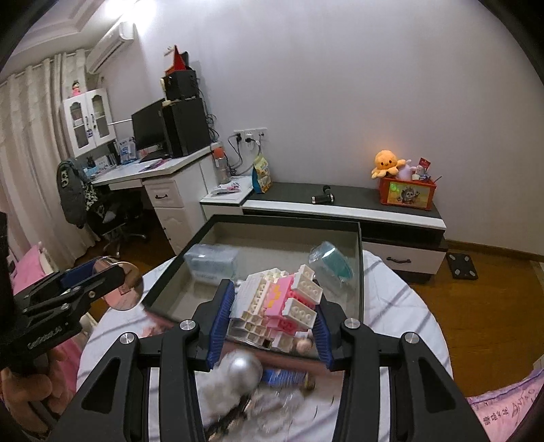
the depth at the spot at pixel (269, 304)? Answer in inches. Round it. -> roughly 4 in
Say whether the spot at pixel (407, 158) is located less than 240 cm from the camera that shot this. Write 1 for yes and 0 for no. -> 1
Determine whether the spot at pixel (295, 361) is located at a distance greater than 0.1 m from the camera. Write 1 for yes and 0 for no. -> 1
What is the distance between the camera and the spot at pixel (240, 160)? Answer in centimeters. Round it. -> roughly 144 cm
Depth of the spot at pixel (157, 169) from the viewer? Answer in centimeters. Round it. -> roughly 108 cm
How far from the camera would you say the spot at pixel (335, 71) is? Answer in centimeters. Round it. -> roughly 89 cm
